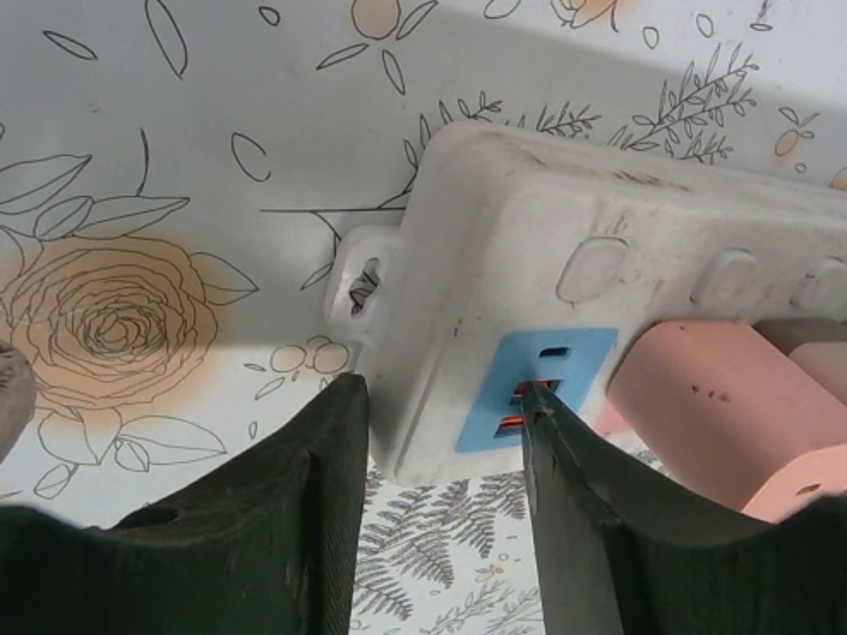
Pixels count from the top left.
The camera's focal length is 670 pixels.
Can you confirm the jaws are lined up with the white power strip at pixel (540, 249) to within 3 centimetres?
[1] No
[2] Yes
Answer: [1] No
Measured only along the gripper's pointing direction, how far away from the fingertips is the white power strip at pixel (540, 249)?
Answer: 7 millimetres
